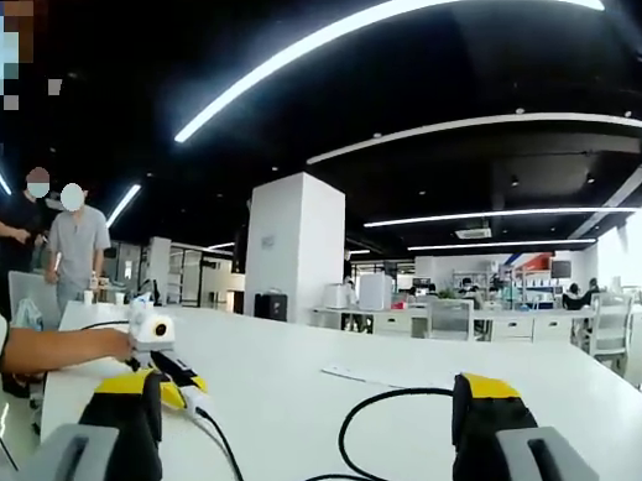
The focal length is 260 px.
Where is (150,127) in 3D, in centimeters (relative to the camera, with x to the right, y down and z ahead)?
(-207.9, -146.9, 251.8)

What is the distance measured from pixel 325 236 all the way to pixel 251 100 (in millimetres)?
2117

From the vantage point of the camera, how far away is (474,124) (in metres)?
2.220

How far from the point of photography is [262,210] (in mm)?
3789

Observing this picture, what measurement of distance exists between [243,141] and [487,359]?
3.304 m

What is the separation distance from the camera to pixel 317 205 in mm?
3665

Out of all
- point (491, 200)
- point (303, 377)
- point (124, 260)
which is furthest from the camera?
point (124, 260)

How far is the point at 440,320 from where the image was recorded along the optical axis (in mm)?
2068

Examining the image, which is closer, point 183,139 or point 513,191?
point 183,139

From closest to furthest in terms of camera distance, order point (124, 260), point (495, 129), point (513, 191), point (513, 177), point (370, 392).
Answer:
point (370, 392), point (495, 129), point (513, 177), point (513, 191), point (124, 260)

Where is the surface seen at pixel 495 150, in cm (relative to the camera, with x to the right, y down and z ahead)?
(229.3, -124.0, 272.7)

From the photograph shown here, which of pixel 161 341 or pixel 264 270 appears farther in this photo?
pixel 264 270

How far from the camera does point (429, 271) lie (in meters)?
5.310

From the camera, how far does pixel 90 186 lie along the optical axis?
3.547 metres

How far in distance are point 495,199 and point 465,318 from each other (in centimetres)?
317.0

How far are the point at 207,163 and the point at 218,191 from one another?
868 mm

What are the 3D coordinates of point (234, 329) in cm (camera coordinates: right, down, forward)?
(-38.6, 39.5, 107.0)

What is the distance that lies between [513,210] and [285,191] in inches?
170.07

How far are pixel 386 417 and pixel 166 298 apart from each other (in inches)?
247.03

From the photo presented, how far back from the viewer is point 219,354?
0.630 m

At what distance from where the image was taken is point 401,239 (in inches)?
210.43

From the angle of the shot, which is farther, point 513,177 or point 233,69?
point 513,177

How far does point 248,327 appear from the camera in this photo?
3.850 feet
